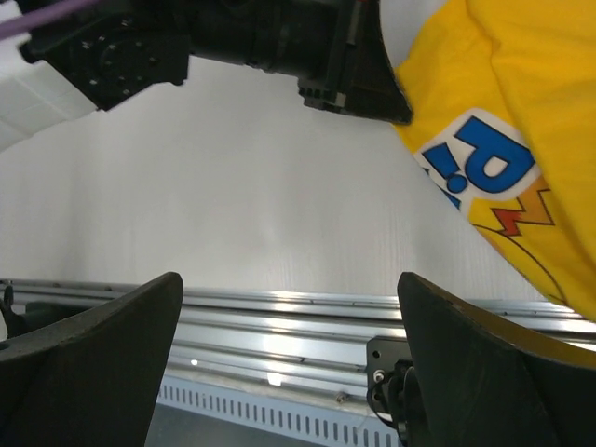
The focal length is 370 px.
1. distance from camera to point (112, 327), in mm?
92 millimeters
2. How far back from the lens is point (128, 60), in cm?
21.5 centimeters
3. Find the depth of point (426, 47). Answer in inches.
13.2 inches
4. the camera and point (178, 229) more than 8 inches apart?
Yes
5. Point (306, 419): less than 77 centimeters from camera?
Yes
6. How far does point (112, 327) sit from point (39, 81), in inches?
7.2 inches
